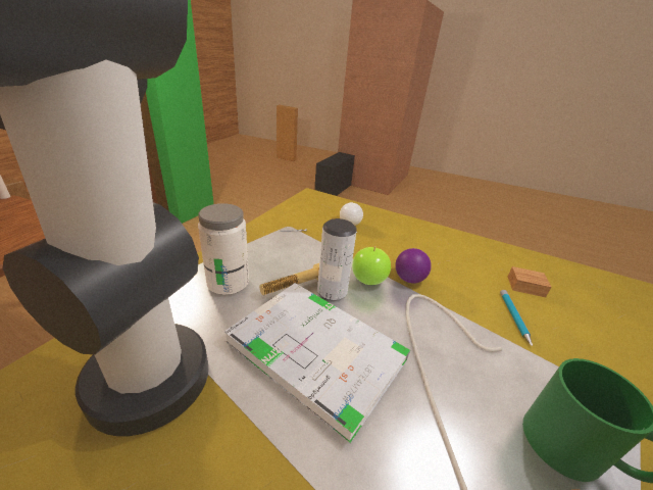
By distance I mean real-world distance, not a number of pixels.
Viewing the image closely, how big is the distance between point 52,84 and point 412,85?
239.0cm

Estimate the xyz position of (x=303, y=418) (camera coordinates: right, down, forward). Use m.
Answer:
(-0.027, 0.201, 0.371)

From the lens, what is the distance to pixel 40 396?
1.208 ft

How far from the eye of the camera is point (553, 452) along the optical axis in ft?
1.115

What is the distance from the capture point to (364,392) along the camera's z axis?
1.254 feet

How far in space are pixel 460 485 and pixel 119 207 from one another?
0.406 metres

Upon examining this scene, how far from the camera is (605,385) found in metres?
0.354

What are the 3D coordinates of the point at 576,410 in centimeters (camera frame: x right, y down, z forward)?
(24.3, 16.1, 31.0)

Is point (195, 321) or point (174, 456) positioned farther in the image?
point (195, 321)

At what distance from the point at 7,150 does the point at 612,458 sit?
271.8 centimetres

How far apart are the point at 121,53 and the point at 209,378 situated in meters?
0.355

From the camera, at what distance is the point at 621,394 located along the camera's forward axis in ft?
1.121

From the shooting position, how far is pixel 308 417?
0.372 meters

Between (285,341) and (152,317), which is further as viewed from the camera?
(285,341)

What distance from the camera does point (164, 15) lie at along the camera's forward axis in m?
0.205

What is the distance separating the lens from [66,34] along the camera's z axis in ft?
0.533

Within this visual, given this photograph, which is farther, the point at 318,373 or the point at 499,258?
the point at 499,258
